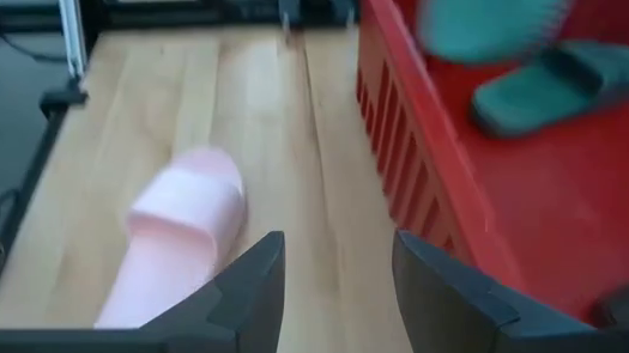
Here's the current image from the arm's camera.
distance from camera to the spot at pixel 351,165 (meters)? The spot at pixel 351,165 sits about 0.473 m away.
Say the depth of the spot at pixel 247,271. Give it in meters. I'd estimate 0.078 m.
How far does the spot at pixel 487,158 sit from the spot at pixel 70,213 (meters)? Roughly 0.483 m.
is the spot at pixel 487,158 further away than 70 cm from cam No.
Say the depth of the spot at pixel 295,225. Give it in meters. 0.421 m, roughly.
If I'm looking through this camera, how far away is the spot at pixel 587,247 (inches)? Its depth is about 15.6 in.
